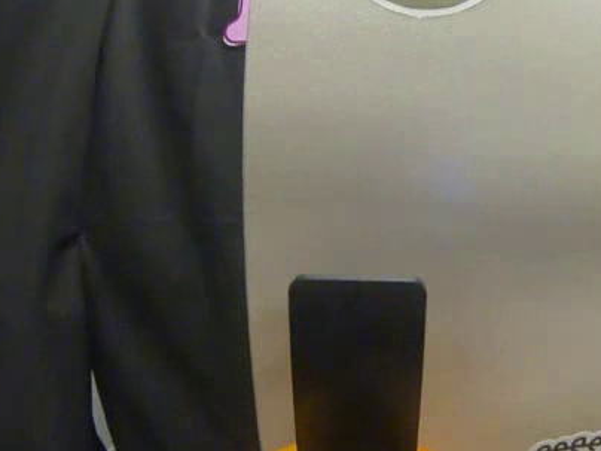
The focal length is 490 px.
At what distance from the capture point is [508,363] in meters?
0.118

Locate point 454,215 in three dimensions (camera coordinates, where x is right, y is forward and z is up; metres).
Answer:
(0.039, 0.117, 0.003)

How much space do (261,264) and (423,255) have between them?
0.044m

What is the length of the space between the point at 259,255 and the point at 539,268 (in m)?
0.076

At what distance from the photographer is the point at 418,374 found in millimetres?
92

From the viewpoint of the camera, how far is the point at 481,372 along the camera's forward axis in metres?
0.120

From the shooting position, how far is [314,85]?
0.122 metres

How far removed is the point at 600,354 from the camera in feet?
0.369

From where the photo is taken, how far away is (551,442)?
0.388 feet

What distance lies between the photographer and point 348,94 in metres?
0.120

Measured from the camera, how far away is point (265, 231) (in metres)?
0.129

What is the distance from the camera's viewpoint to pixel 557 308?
114mm

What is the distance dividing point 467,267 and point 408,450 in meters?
0.055

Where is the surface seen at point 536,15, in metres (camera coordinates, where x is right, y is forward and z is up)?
(0.061, 0.106, 0.066)

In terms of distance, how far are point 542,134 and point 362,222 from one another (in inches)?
2.14

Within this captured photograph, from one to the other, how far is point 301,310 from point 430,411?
0.062m

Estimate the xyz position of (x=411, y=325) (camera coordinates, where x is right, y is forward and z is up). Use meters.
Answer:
(0.022, 0.092, -0.023)
